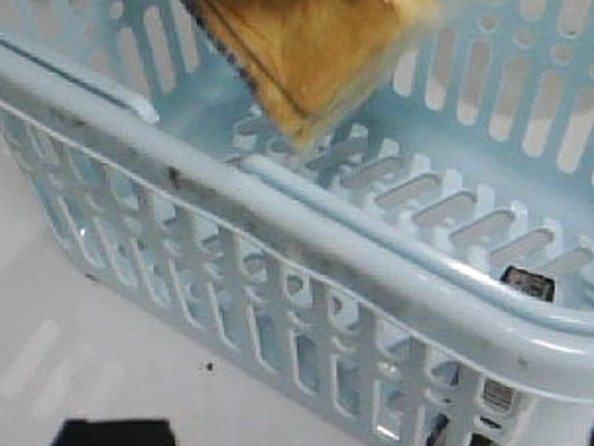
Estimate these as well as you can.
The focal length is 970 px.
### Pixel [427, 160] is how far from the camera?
19.9in

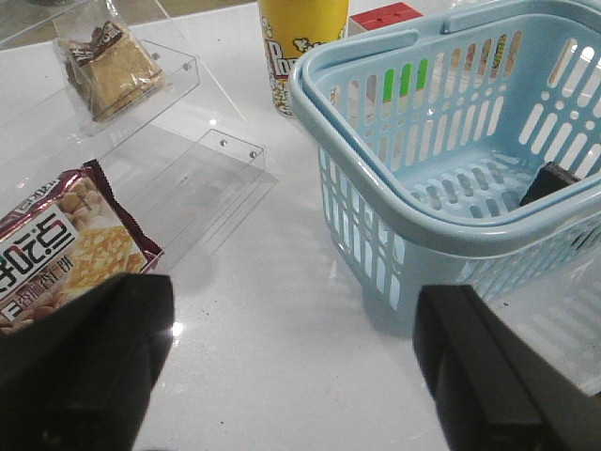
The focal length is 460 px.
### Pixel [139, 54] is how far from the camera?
17.7in

